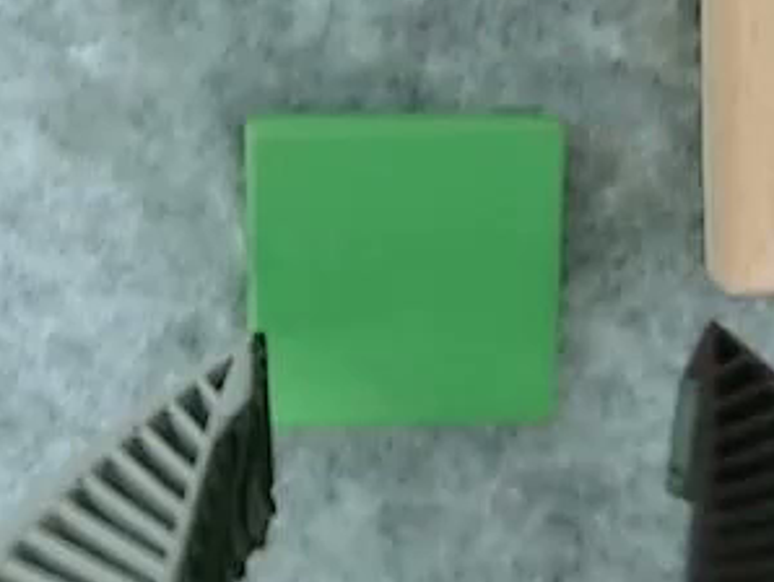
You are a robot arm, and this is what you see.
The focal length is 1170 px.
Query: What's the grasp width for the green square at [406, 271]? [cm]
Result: 3.6 cm
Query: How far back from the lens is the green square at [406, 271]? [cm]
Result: 13.2 cm
